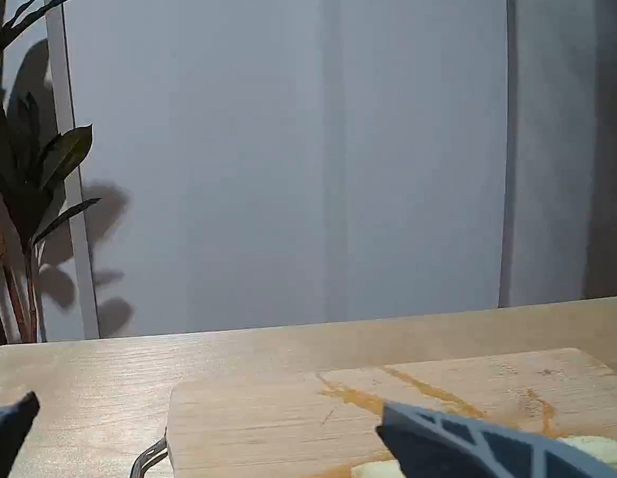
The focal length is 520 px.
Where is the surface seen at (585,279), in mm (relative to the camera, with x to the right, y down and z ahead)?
(1033, 144, 1972)

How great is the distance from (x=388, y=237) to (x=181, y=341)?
1123 mm

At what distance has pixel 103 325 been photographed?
165.9 cm

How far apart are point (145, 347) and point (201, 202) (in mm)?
1161

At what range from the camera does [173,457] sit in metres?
0.311

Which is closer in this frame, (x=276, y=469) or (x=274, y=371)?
(x=276, y=469)

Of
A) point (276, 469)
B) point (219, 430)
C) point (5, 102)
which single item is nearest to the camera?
point (276, 469)

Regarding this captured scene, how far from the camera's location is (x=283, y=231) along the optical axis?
1713 mm

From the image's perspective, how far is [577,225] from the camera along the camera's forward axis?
1.922 meters

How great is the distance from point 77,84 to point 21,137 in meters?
0.335

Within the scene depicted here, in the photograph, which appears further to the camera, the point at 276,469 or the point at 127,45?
the point at 127,45

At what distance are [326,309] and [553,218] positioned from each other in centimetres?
86.5

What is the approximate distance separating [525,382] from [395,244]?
119.0 centimetres

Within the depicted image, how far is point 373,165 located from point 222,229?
0.516m

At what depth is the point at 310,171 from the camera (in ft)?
5.553

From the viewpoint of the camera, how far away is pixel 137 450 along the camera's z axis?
34.4cm

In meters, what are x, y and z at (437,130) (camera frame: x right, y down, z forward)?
(0.376, -0.314, 1.551)

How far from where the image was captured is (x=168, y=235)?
5.397 feet

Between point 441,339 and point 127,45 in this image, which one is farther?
point 127,45

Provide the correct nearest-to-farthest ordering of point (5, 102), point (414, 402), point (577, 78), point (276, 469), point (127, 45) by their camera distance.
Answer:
point (276, 469)
point (414, 402)
point (5, 102)
point (127, 45)
point (577, 78)

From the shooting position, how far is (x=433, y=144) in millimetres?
1555

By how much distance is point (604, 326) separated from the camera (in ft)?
1.836

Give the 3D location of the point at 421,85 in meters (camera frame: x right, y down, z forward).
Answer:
(0.326, -0.436, 1.517)
